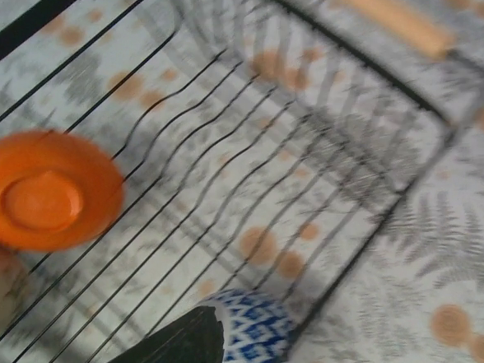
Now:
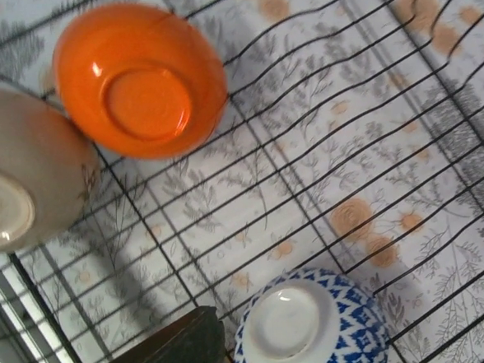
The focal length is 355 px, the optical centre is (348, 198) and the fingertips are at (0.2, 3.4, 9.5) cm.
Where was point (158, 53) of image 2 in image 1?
[43, 161]
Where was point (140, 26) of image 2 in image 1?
[26, 146]
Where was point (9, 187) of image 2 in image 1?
out of view
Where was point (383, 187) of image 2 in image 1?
[273, 208]
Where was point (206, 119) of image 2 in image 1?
[102, 202]
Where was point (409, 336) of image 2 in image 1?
[334, 329]
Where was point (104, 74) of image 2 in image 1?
[0, 186]
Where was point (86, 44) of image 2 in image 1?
out of view
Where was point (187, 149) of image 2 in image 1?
[95, 230]
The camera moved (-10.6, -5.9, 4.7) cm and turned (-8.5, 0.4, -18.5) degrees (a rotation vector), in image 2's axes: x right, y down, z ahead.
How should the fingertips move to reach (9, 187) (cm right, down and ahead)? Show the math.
Match in image 1: out of view, so can't triangulate
Depth ≈ 21.3 cm
Right of the camera ≈ -20.6 cm
Down from the camera ≈ -0.7 cm
From the fingertips = (right, down, depth) - fingertips = (-20.6, -0.7, 21.3) - (0.2, 3.4, 9.5) = (-20.8, -4.1, 11.8) cm
Between the fingers? no
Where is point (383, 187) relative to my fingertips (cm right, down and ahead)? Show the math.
Match in image 1: (273, 208)
Lens distortion: small
Without the rotation = (273, 208) rotated by (8.5, -0.4, 18.5) degrees = (279, 131)
Disparity in x = 279 - 383 = -104 px
Pixels from centre = 279 - 348 = -69 px
Depth = (focal length * move right - pixels from centre * move ahead) / disparity = (355 * (-10.6) - (-69) * 4.7) / (-104) = (-3763 - (-324.3)) / (-104) = -3438.7 / (-104) = 33.1 cm
Right of the camera = (x - centre x) * depth / focal length = (383 - 348) * 33.1 / 355 = 3.3 cm
Down from the camera = (y - centre y) * depth / focal length = (187 - 198) * 33.1 / 355 = -1.0 cm
From the fingertips = (right, down, depth) - fingertips = (3.3, -1.0, 33.1) - (0.2, 3.4, 9.5) = (3.1, -4.4, 23.6) cm
Between the fingers? no
